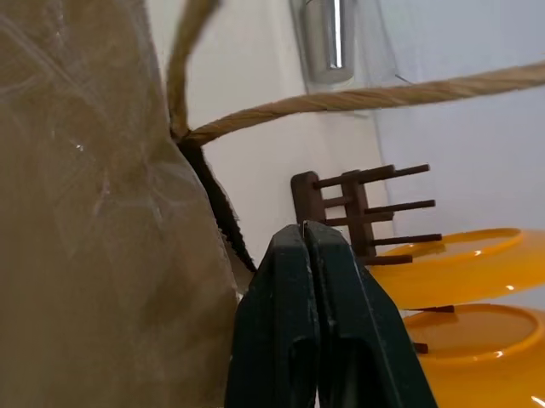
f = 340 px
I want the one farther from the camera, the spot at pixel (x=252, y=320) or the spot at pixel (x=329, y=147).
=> The spot at pixel (x=329, y=147).
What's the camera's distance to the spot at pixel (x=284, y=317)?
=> 2.4 inches.
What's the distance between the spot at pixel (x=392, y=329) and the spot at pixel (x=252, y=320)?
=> 1.0 inches.
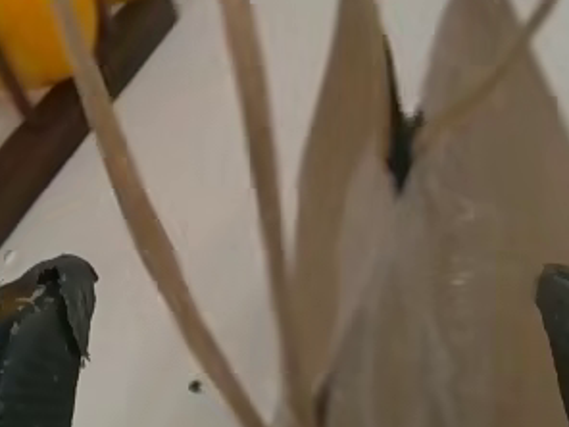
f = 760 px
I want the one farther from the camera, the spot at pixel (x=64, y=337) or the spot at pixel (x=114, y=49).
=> The spot at pixel (x=114, y=49).
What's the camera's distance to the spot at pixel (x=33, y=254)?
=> 13.1 inches.
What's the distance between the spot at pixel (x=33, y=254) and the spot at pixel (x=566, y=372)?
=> 10.9 inches.
